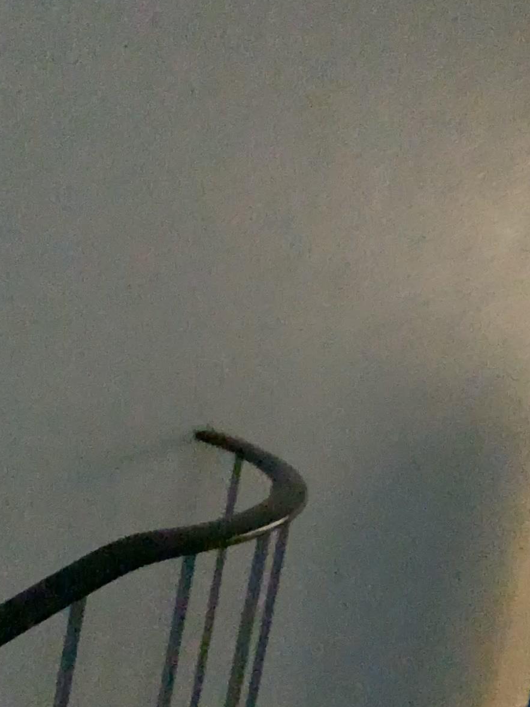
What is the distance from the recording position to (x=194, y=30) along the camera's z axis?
1.49 meters

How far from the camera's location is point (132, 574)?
1563 mm

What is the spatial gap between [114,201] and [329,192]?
496 millimetres

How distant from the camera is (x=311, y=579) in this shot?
1.97 metres

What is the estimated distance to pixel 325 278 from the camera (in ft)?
6.02

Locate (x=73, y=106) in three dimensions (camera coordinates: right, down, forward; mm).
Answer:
(-263, -337, 1363)

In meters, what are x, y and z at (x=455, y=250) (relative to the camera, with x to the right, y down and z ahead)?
(0.42, -0.23, 2.13)

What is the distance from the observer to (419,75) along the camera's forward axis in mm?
1910

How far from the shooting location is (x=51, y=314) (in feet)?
4.59

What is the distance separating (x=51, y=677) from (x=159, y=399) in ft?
1.56

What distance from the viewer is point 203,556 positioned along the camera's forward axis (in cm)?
159

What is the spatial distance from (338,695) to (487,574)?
0.63 meters

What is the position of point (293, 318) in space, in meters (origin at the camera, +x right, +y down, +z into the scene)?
(0.05, -0.06, 1.79)

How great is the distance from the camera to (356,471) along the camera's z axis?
2020 millimetres

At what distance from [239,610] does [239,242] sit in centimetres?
63

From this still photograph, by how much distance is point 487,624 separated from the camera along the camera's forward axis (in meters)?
2.62
